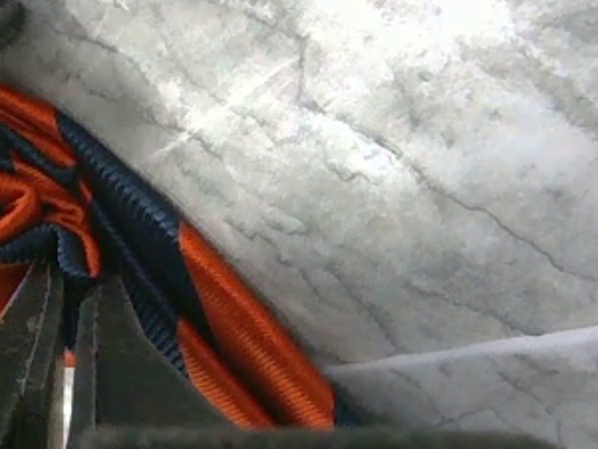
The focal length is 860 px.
the point at x=249, y=6/the point at x=281, y=275 closer to camera ... the point at x=249, y=6
less depth (the point at x=402, y=26 vs the point at x=28, y=138) ... the point at x=402, y=26
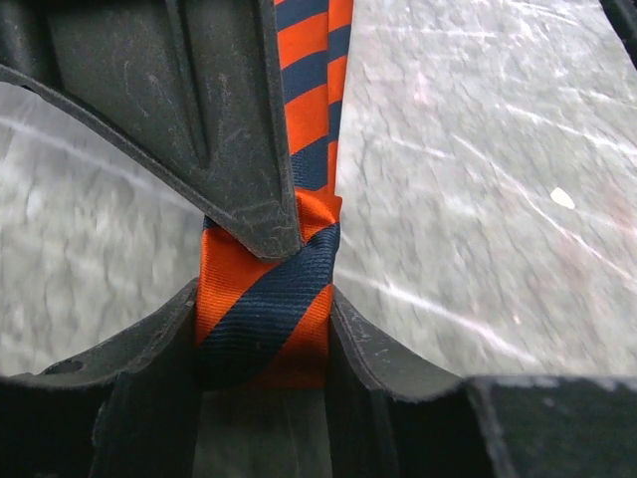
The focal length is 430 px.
the point at x=502, y=198/the point at x=388, y=279 closer to camera ... the point at x=388, y=279
less depth (the point at x=521, y=198 vs the point at x=4, y=229) ... the point at x=4, y=229
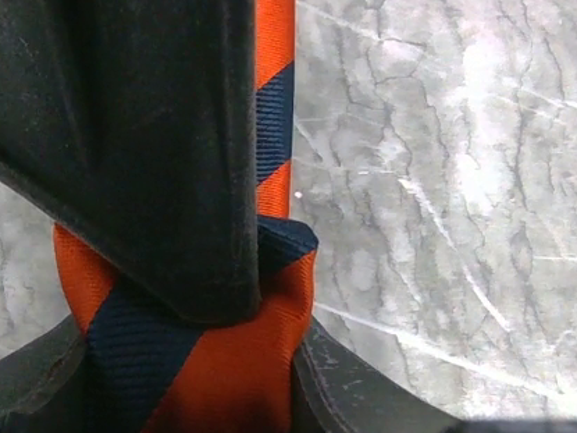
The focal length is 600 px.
the point at x=517, y=368/the point at x=207, y=248 closer to camera ... the point at x=207, y=248
less depth (the point at x=504, y=344 vs the point at x=43, y=187) ... the point at x=43, y=187
